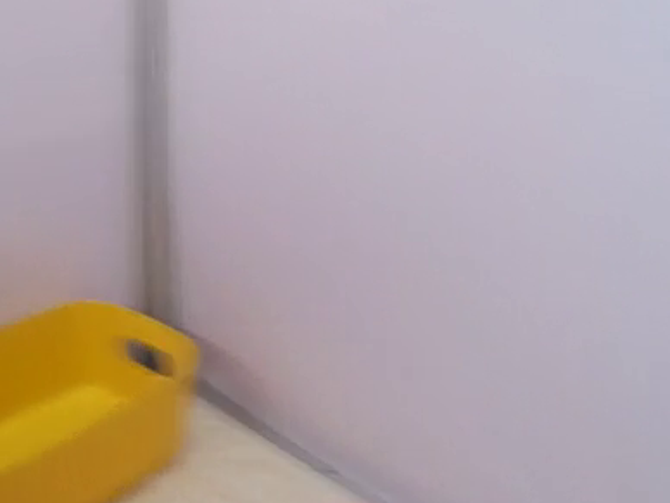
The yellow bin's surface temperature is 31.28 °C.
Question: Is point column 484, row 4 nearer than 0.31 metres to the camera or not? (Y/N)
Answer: N.

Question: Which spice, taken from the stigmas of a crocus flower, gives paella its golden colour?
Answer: Saffron

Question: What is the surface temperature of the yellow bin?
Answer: 31.28 °C

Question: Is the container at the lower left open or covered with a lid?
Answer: It is open at the top, with no lid on it.

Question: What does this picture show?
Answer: A blurry view of a yellow plastic bin with a handle hole, sitting on a pale surface near the corner of plain, light-coloured walls.

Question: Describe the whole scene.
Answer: A yellow plastic bin, cut off by the left edge of the photo, rests on a pale cream surface. Behind it, plain pale lilac-grey walls meet at a corner with a grey vertical strip, and a grey strip runs along the base of the right-hand wall. The image is blurred, and most of the frame is bare wall.

